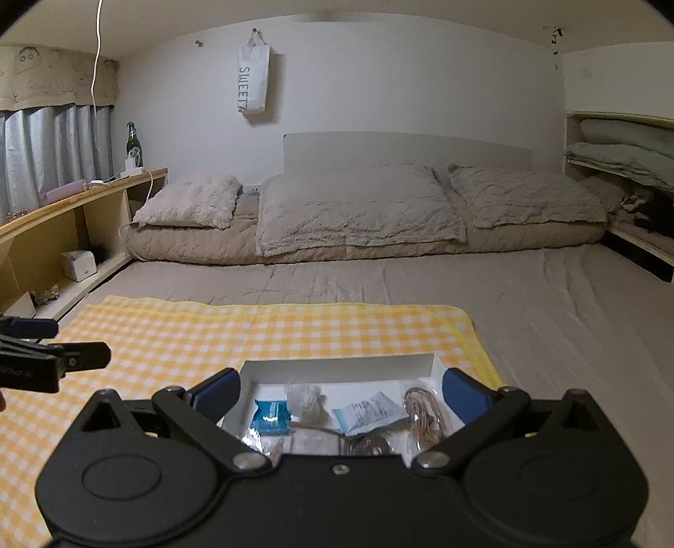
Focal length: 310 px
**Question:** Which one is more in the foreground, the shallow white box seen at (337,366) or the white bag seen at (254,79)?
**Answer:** the shallow white box

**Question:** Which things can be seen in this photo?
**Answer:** In view are a bed with pillows, a checked cloth, a white tray of small packets and cables, wooden shelves, a bottle, a hanging bag, a curtain and parts of a black gripper.

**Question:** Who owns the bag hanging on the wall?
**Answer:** The photo can't show who owns the hanging bag.

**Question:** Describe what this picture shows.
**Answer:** A black gripper is in front of an open white tray of small items, which rests on a checked cloth spread over a large bed in a small room with shelves on both sides.

